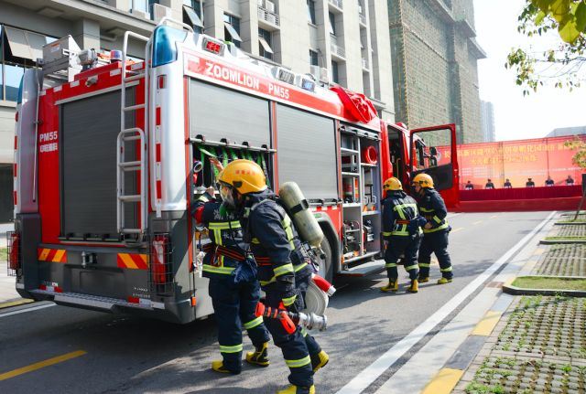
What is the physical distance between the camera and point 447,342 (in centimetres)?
454

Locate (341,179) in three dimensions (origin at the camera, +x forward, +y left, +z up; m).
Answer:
(6.75, -0.69, 0.25)

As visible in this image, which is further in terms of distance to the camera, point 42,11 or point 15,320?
point 42,11

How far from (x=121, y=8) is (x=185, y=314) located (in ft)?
54.9

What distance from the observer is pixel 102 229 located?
464 cm

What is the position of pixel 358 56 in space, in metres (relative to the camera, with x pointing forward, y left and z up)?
(34.03, -4.71, 10.14)

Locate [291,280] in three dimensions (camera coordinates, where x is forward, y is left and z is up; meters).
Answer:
(3.30, 0.01, -0.58)

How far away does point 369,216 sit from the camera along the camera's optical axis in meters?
7.82

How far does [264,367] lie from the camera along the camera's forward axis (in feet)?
13.6

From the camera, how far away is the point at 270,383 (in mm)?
3758

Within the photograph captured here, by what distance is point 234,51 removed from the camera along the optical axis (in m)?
5.04

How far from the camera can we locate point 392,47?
6044 centimetres

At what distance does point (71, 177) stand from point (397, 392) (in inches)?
149

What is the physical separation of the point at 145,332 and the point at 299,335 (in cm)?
253

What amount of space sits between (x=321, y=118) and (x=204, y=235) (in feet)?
9.07

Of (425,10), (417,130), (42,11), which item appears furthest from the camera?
(425,10)

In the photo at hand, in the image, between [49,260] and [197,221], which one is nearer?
[197,221]

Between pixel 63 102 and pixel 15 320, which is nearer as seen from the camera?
pixel 63 102

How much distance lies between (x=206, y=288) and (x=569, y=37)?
333 centimetres

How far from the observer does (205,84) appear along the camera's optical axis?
4.42m

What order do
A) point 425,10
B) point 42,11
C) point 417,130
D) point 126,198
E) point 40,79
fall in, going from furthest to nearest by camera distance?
point 425,10 → point 42,11 → point 417,130 → point 40,79 → point 126,198

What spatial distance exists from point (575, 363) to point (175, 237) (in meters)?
3.35

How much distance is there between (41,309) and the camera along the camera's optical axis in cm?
660
